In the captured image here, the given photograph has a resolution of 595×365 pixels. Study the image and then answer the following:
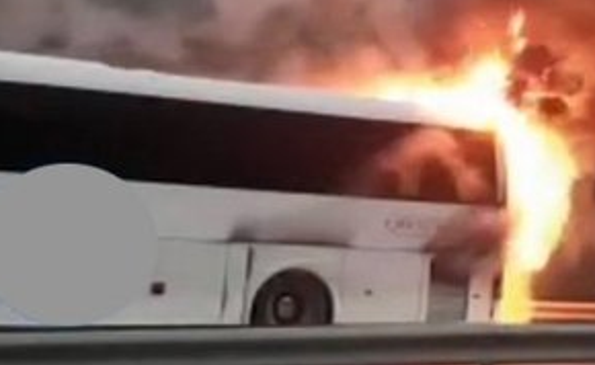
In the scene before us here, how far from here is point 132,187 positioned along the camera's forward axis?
41.3ft

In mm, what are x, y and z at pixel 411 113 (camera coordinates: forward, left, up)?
(13922, -822, 496)

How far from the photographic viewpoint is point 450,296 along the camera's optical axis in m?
13.5

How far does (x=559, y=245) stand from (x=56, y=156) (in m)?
4.02

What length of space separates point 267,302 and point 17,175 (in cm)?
190

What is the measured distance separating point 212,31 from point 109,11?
79 centimetres

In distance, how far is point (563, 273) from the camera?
1432cm

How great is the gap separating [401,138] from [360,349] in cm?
317

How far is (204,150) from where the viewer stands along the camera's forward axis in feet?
42.9

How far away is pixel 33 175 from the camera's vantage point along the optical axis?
12.3m

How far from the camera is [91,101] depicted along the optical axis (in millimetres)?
12696

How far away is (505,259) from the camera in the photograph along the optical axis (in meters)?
13.9

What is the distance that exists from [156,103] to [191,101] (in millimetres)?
293

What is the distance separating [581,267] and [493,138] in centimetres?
122

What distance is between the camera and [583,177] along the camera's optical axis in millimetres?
14755

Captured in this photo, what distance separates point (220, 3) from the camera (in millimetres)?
13434

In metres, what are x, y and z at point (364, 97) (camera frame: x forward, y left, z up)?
(13.77, -0.48, 0.61)

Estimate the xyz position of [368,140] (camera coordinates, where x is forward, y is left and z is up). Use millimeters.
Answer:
(13657, -501, 297)
